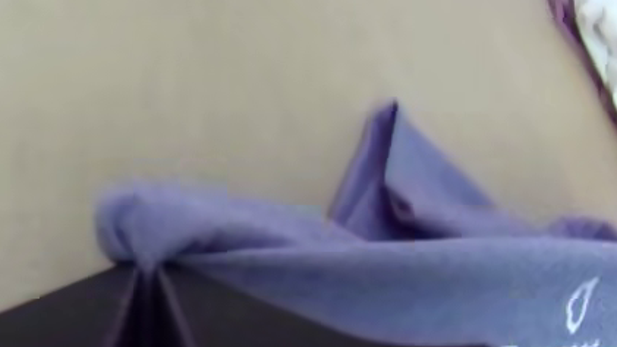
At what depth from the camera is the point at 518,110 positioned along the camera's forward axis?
413 mm

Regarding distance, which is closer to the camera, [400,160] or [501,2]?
[400,160]

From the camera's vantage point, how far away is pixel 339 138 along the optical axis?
0.282 m

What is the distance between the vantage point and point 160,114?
0.735 ft

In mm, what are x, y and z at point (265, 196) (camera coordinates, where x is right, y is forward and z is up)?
(-20, 245, -11)

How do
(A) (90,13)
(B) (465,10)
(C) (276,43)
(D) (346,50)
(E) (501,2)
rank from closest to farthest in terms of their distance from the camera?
1. (A) (90,13)
2. (C) (276,43)
3. (D) (346,50)
4. (B) (465,10)
5. (E) (501,2)

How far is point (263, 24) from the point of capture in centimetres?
27.4

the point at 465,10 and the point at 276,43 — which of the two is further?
the point at 465,10

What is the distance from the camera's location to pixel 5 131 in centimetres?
18.1

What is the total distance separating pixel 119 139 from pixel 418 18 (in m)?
0.249

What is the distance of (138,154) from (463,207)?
20.3cm

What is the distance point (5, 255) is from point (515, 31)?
1.533 feet

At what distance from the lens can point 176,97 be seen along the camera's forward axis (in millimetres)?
231

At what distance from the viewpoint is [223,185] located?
23.3 cm

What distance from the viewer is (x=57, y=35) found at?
0.670ft

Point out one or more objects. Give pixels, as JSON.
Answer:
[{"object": "t-shirt", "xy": [356, 278]}]

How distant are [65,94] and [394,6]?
24.3cm

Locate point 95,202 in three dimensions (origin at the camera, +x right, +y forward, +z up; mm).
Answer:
(-84, 188, -12)
